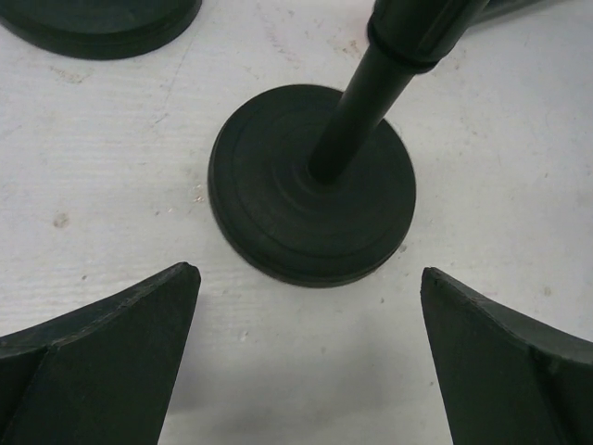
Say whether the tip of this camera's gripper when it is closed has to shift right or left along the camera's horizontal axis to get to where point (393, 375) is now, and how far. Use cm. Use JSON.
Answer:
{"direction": "right", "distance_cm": 4.4}

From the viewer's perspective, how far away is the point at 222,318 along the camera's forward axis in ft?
0.61

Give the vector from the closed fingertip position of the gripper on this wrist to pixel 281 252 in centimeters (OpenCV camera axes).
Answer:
(-1.1, -0.5, 4.0)

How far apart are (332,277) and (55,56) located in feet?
0.59

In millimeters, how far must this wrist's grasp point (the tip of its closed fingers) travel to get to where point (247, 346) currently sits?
59

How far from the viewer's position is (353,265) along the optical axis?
0.20 meters

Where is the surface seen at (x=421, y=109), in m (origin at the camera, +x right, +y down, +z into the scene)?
(0.078, -0.070, 0.247)

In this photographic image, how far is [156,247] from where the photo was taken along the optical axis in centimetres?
19.1

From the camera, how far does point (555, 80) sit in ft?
0.92

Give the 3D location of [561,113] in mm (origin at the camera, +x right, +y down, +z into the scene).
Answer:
(188, -77, 272)

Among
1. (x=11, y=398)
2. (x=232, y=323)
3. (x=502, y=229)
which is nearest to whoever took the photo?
(x=11, y=398)

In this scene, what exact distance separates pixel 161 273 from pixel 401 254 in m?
0.13

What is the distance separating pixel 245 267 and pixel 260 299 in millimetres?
17

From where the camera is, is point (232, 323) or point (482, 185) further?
point (482, 185)

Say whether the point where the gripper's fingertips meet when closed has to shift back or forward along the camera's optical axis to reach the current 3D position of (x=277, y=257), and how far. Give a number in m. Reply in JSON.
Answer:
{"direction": "forward", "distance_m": 0.040}

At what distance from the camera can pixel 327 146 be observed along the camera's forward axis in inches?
6.87

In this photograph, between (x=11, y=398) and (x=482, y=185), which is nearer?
(x=11, y=398)

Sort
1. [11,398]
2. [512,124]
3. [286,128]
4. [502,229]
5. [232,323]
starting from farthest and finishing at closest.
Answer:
[512,124], [502,229], [286,128], [232,323], [11,398]

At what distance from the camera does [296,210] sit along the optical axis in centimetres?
19.8

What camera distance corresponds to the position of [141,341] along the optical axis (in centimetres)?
10.8

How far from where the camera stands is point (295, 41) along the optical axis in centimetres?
24.3

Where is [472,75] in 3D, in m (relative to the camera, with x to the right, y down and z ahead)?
(0.119, -0.100, 0.265)

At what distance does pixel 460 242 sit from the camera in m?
0.23

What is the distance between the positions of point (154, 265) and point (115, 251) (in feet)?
0.06

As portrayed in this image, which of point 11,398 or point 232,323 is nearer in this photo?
point 11,398

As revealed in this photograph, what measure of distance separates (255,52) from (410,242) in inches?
5.55

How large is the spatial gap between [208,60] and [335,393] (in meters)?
0.19
